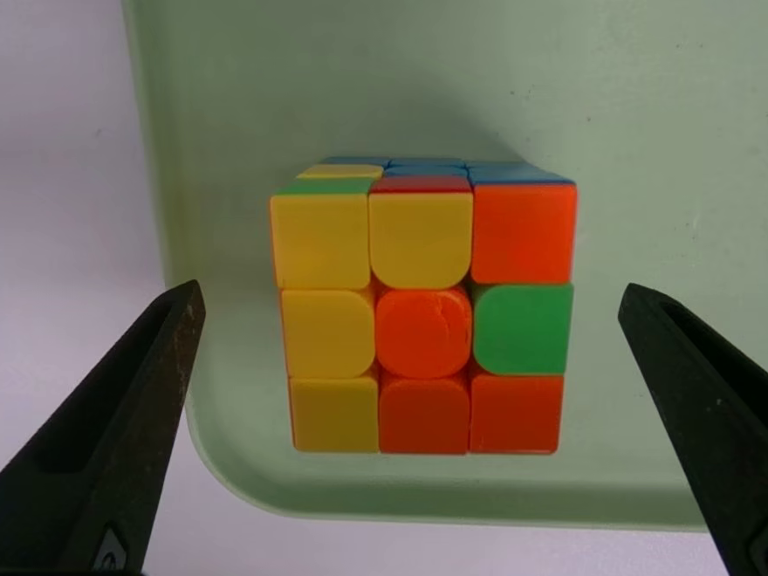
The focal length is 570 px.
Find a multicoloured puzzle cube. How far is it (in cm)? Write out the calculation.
Pixel: (425, 315)
Opposite edges: (280, 304), (571, 308)
Size in the image = √((571 − 280)² + (308 − 304)²) = 291 px
Actual size ≈ 5.5 cm
Distance from the camera = focal length × actual size / size in the image = 570 × 5.5 / 291 = 10.8 cm
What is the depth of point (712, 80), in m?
0.140
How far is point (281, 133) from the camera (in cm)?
15.3
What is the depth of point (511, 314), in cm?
10.7
